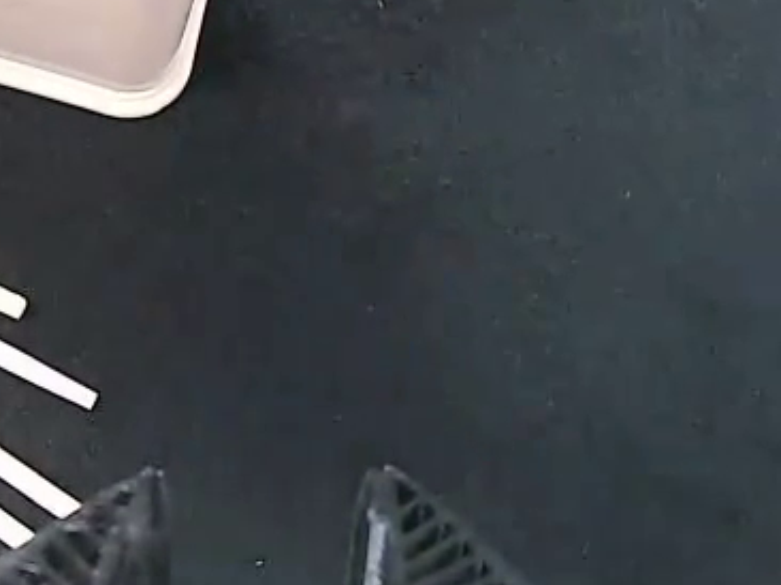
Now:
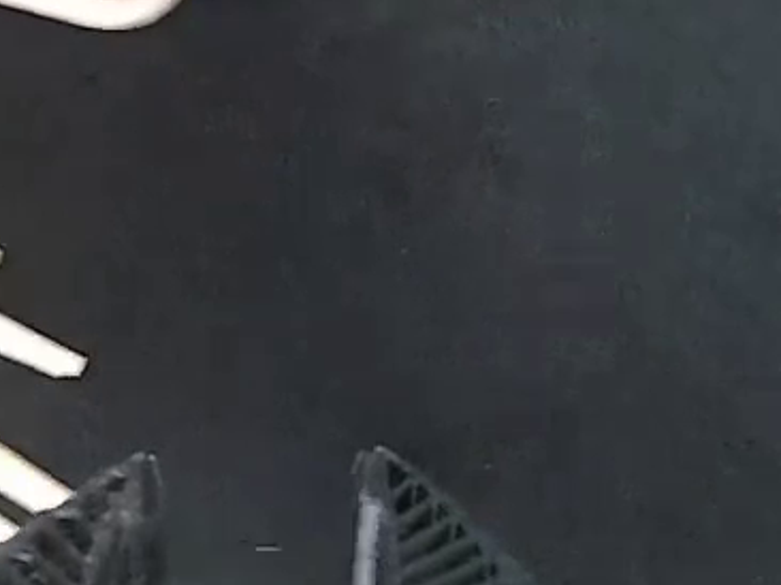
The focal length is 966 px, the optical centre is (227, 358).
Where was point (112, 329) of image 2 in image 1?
[119, 369]
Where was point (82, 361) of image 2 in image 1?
[93, 396]
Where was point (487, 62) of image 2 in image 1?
[444, 153]
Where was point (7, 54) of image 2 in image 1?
[39, 137]
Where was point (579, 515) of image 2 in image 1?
[521, 540]
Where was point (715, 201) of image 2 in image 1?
[640, 273]
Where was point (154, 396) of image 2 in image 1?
[154, 426]
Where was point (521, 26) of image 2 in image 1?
[473, 123]
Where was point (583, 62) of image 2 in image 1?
[526, 154]
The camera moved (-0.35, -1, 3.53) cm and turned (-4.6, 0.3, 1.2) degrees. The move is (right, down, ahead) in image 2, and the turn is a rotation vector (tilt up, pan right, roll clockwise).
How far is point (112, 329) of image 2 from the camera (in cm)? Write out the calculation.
In image 1: (119, 369)
Lens distortion: small
Corrected for the turn = (119, 369) rotated by (4.6, -0.3, -1.2) degrees = (113, 294)
Parallax in y = 294 - 329 = -35 px
Pixels from centre = 294 - 358 = -64 px
Depth = (focal length × move down - pixels from centre × move ahead) / parallax = (966 × (-1) - (-64) × 3.53) / (-35) = (-966 - (-225.92)) / (-35) = -740.08 / (-35) = 21.1 cm
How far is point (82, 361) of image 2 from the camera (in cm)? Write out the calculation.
In image 1: (93, 396)
Lens distortion: small
Corrected for the turn = (93, 396) rotated by (4.6, -0.3, -1.2) degrees = (88, 321)
Parallax in y = 321 - 361 = -40 px
Pixels from centre = 321 - 358 = -37 px
Depth = (focal length × move down - pixels from centre × move ahead) / parallax = (966 × (-1) - (-37) × 3.53) / (-40) = (-966 - (-130.61)) / (-40) = -835.39 / (-40) = 20.9 cm
